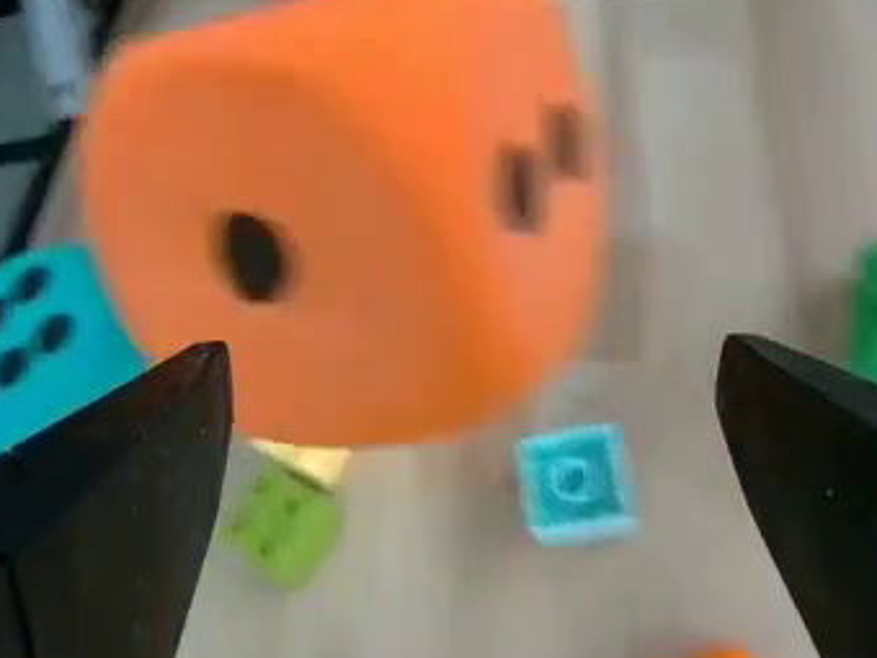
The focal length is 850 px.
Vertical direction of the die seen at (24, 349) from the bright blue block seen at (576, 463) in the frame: up
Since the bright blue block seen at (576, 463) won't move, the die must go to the right in the image to meet it.
